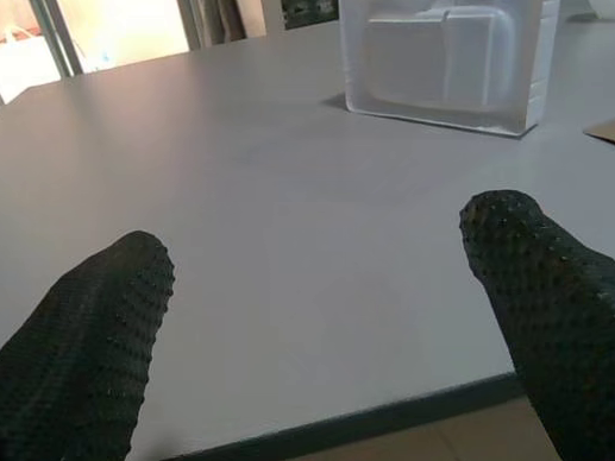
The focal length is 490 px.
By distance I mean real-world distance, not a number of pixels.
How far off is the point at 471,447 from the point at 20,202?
0.34 m

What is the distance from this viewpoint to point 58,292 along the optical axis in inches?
2.78

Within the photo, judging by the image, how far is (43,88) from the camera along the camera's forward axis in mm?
707

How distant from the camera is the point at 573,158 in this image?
280 millimetres

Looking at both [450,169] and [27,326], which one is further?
[450,169]

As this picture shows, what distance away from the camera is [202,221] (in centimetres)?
28.1

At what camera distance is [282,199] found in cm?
28.9

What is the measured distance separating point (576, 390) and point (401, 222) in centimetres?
18.2

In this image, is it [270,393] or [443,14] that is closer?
[270,393]

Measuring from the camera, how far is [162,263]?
0.10 m

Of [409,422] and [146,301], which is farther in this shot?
[409,422]

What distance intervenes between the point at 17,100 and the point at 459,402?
2.409 ft

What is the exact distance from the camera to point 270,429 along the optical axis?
161 millimetres

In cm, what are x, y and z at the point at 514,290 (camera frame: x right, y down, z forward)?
(3.6, 1.0, 8.6)

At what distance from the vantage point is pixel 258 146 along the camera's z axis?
36.6 cm

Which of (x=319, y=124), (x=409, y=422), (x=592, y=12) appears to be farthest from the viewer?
(x=592, y=12)

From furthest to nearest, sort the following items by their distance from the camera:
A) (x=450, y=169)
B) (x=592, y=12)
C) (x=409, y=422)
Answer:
(x=592, y=12) > (x=450, y=169) > (x=409, y=422)

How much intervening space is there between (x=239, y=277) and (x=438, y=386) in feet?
0.34

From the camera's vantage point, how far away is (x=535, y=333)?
7.9cm

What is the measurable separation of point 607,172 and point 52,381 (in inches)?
11.19

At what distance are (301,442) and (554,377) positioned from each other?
0.11m

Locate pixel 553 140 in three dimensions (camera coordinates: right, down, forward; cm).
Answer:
(15.2, -5.6, 30.2)

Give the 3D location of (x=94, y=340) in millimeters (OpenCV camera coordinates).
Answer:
(-29, 15, 65)
